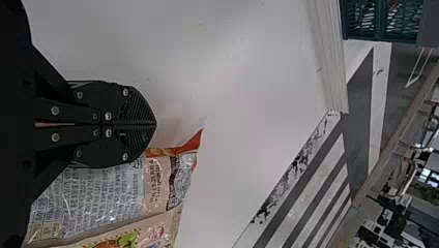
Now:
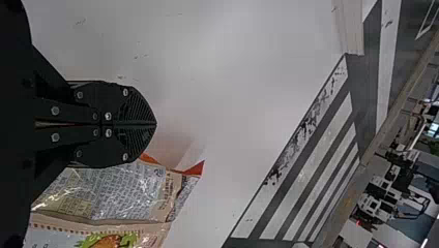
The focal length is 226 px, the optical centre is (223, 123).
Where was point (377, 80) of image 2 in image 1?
[369, 122]
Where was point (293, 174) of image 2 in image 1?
[282, 213]
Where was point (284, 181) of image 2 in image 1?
[272, 220]
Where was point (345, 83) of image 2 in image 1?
[337, 124]
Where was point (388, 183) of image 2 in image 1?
[381, 228]
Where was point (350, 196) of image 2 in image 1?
[341, 239]
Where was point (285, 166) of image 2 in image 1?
[274, 205]
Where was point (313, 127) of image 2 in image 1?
[304, 166]
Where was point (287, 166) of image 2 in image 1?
[276, 205]
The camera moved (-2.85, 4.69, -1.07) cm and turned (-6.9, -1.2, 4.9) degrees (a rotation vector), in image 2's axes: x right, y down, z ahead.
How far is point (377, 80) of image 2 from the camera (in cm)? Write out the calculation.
Same point in image 1: (369, 122)
Lens distortion: small
Corrected for the turn = (369, 122) rotated by (6.9, 1.2, -4.9) degrees = (376, 81)
Parallax in x = 376 - 377 = -1 px, too small to triangulate
Estimated depth ≈ 368.6 cm
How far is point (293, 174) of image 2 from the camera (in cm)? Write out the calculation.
Same point in image 1: (282, 213)
Lens distortion: small
Corrected for the turn = (282, 213) rotated by (6.9, 1.2, -4.9) degrees = (291, 178)
Parallax in y = 178 - 174 = 4 px, too small to triangulate
Estimated depth ≈ 272.7 cm
